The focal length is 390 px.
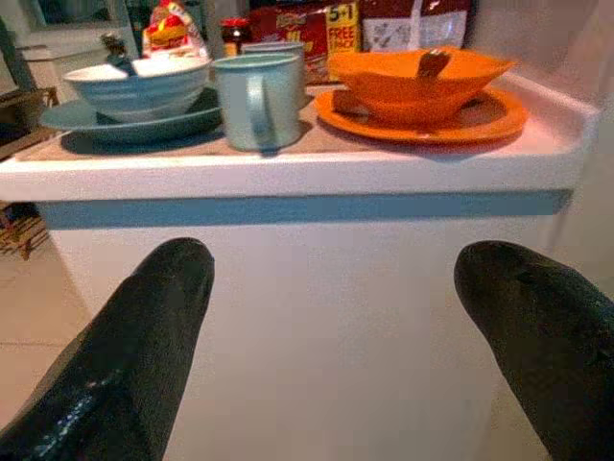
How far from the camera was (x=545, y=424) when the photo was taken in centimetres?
7.2

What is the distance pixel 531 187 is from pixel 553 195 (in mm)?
30

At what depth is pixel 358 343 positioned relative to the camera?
0.47 m

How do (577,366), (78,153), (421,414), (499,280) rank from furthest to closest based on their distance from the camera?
(421,414)
(78,153)
(499,280)
(577,366)

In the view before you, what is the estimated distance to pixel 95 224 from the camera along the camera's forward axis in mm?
412

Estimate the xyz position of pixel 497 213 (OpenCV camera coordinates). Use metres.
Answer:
(0.177, -0.012, 0.358)

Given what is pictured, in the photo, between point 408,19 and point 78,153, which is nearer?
point 78,153

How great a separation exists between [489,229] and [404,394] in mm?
263

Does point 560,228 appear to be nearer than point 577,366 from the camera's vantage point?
No

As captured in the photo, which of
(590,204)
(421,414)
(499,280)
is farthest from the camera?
(421,414)

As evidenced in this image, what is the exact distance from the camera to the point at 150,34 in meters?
0.62

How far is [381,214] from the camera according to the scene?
0.37 m

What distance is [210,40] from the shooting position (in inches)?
27.76

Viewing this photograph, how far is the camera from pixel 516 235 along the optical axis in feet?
1.21

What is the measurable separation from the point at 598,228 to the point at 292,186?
274 millimetres

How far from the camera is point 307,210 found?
0.38 m

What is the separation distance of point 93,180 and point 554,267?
0.38 metres

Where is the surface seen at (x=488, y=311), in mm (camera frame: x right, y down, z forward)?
(42, 20, 89)

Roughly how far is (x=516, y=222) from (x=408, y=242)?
0.10m

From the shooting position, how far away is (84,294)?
0.47 metres

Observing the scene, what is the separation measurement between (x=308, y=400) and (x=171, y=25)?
2.007 feet

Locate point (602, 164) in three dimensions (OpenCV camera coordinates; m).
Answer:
(0.240, -0.050, 0.312)

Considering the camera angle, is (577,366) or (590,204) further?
(590,204)
